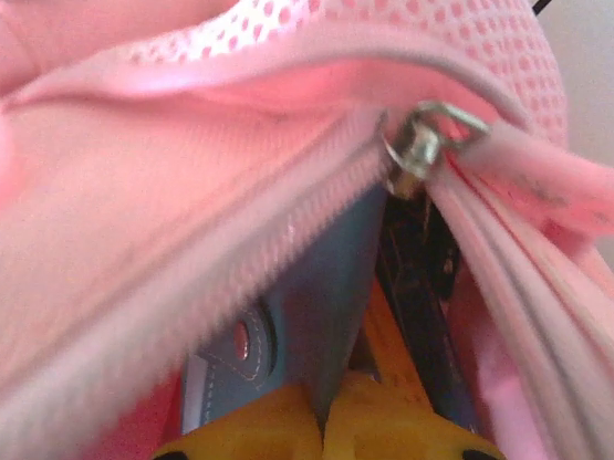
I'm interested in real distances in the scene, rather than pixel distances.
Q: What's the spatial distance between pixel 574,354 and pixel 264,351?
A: 6.5 cm
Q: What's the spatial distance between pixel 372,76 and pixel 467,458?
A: 5.9 cm
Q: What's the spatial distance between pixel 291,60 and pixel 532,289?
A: 5.1 cm
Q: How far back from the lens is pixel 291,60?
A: 6.9 cm
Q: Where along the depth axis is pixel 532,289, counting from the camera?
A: 6.6 cm
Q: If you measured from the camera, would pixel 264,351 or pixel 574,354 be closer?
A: Pixel 574,354
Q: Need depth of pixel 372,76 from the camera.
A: 7.1 cm
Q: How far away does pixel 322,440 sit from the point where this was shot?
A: 6.6 cm
